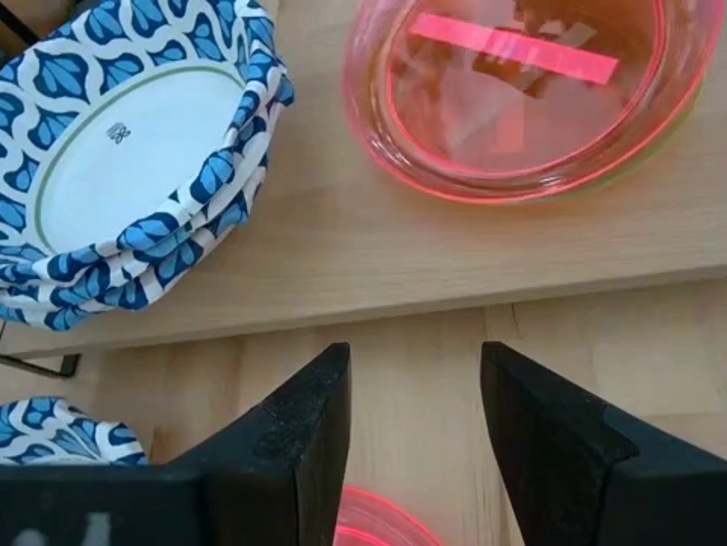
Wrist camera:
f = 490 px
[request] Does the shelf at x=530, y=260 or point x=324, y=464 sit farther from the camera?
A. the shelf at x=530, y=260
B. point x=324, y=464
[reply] A. the shelf at x=530, y=260
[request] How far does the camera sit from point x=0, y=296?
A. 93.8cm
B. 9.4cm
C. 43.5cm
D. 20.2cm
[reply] D. 20.2cm
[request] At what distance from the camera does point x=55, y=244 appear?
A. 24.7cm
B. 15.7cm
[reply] A. 24.7cm
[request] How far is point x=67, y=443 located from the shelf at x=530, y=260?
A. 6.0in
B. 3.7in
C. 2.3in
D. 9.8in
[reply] D. 9.8in
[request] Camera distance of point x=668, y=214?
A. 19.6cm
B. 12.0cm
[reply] A. 19.6cm
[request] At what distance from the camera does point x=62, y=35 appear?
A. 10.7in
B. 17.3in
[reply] A. 10.7in
